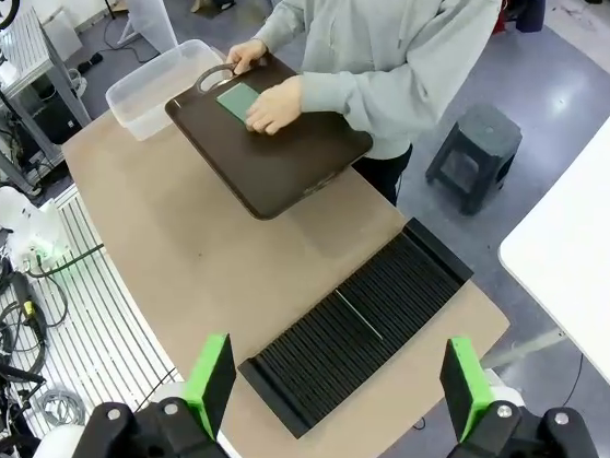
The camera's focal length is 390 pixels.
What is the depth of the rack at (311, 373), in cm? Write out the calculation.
Actual size ≈ 17.5 cm
Edges: (330, 293), (387, 359)
Size in pixels = sqrt((387 - 330)^2 + (359 - 293)^2) = 87 px
Depth = focal length * actual size / size in pixels = 390 * 17.5 / 87 = 78.4 cm
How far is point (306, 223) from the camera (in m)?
0.875
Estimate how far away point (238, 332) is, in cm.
77.2
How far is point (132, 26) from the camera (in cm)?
254.3
